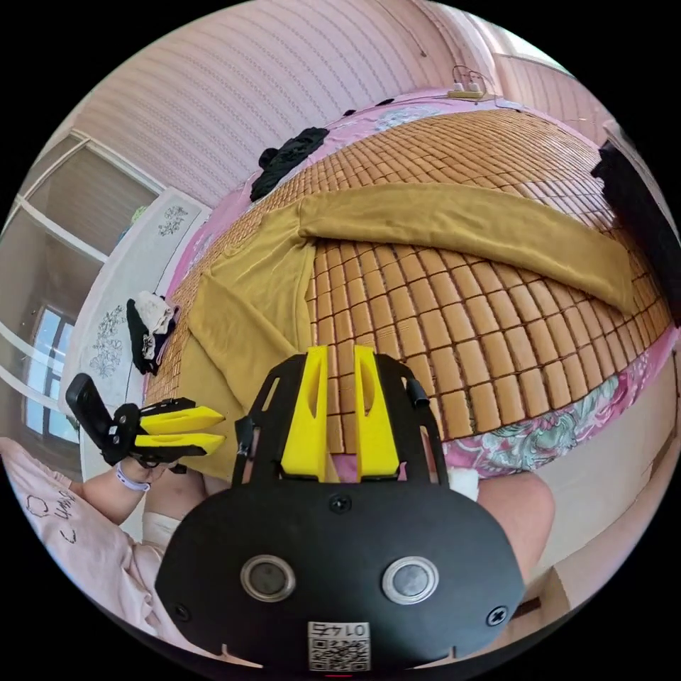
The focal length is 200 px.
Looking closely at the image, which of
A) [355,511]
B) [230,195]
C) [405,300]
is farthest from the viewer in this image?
[230,195]

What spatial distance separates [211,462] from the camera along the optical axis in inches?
11.27

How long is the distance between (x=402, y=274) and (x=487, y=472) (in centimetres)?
22.9

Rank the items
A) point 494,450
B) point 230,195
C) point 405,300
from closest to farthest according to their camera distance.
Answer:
1. point 494,450
2. point 405,300
3. point 230,195

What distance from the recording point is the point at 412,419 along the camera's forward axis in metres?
0.07

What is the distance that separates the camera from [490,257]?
0.553 feet

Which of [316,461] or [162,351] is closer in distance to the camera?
[316,461]

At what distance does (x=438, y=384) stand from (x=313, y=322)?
0.559 feet

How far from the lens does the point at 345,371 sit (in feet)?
0.70

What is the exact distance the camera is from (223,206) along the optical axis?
3.808ft

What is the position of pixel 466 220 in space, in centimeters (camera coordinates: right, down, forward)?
(16.0, -16.4, 19.4)

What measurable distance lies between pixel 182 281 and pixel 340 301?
1.17m

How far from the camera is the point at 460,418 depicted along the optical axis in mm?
146

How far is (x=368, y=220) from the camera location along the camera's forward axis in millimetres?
277

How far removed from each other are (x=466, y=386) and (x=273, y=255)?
414 mm

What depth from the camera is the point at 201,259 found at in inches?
31.62

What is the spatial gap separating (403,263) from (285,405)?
21.3 centimetres

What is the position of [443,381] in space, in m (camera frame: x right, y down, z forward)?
(0.091, 0.029, 0.162)

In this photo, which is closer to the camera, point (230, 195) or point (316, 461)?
point (316, 461)

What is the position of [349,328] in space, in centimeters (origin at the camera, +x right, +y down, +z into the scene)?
(0.9, -2.5, 23.0)

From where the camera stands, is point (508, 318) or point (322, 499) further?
point (508, 318)

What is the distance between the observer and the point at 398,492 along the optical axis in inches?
1.82

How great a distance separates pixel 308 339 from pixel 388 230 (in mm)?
187
